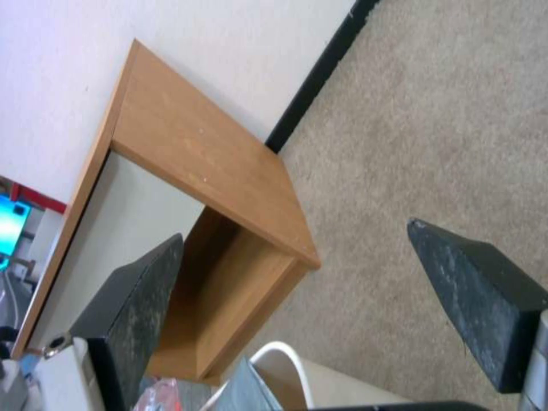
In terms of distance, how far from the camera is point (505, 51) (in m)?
0.461

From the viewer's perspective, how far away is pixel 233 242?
2.538 ft

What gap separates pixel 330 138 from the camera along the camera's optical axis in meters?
0.721

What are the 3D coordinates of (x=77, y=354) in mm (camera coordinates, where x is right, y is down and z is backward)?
(-49, 27, -69)

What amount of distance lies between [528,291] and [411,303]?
1.371 ft

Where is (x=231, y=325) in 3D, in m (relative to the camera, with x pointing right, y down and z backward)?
(-0.104, 0.213, -0.676)

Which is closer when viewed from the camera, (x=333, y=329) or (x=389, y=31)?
(x=333, y=329)

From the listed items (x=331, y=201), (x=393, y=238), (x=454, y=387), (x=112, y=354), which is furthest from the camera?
(x=331, y=201)

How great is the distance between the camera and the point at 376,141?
1.999 feet

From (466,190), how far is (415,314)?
16.9 centimetres

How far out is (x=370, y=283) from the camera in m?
0.517

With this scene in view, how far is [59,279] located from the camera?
0.450m

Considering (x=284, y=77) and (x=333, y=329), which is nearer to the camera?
(x=333, y=329)

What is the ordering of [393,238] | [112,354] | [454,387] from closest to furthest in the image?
[112,354] < [454,387] < [393,238]

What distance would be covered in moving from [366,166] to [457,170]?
181 millimetres

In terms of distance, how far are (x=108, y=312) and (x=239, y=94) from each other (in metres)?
0.718

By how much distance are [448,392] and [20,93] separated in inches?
36.17

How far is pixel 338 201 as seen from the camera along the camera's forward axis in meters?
0.637

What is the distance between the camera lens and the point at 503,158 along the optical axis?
1.372ft

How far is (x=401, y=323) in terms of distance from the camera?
1.485 ft

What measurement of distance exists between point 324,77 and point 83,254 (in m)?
0.656

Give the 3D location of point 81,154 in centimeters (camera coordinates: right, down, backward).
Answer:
(-49.7, -10.2, -71.6)

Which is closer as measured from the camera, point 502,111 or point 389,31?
point 502,111
